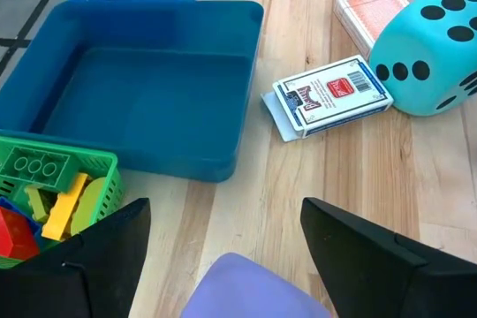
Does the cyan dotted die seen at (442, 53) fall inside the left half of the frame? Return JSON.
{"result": "no"}
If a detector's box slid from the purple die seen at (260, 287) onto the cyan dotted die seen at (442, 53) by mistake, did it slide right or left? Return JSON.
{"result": "right"}
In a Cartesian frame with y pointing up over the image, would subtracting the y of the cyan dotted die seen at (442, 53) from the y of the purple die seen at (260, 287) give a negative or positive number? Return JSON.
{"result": "negative"}
